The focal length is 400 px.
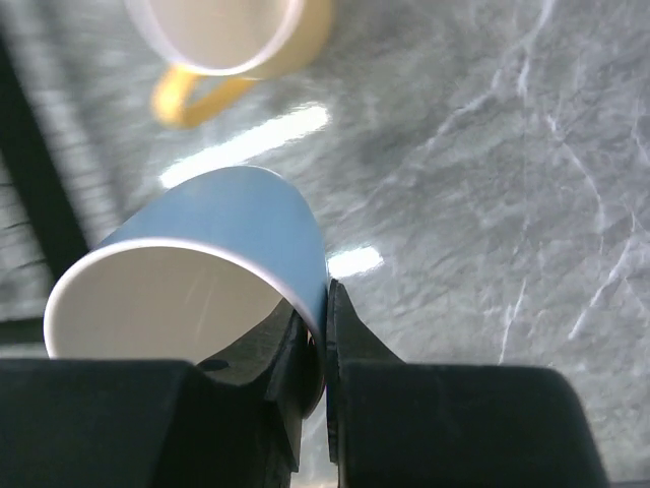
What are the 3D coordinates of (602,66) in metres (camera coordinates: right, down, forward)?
(0.159, -0.103, 0.232)

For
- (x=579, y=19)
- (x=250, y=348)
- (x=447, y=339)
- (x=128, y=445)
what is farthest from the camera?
(x=447, y=339)

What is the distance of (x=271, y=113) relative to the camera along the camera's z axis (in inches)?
11.14

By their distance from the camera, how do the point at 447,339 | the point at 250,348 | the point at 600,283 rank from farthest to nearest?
the point at 447,339 > the point at 600,283 > the point at 250,348

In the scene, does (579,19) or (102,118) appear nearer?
(579,19)

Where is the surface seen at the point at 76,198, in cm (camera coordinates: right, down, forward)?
(-22.1, -3.7, 34.1)

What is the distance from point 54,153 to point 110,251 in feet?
0.891

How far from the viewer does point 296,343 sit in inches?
3.59

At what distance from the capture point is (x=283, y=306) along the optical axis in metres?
0.115

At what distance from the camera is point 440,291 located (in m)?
0.299

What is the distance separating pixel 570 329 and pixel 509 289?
5.4 centimetres

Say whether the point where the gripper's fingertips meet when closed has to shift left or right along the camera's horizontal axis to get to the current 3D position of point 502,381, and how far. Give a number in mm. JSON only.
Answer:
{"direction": "right", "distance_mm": 19}

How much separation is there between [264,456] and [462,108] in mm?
246

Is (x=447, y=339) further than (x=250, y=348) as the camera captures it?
Yes

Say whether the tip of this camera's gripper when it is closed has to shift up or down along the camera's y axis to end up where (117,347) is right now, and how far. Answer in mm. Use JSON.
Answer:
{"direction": "down", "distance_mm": 18}

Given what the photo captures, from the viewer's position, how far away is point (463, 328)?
1.000ft

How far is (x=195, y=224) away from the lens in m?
0.112

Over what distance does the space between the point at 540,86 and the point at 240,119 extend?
0.200 meters

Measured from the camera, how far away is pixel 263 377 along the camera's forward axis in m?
0.065

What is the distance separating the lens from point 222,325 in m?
0.167

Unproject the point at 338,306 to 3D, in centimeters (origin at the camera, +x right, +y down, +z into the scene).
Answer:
(0.2, 1.8, 11.4)

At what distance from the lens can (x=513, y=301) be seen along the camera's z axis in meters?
0.289

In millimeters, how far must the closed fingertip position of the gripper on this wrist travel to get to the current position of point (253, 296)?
38

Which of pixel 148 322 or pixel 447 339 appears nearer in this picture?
pixel 148 322

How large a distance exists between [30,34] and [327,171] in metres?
0.253

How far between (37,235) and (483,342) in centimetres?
33.9

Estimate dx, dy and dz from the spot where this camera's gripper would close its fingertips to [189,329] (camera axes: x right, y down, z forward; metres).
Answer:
(-0.052, 0.017, 0.010)
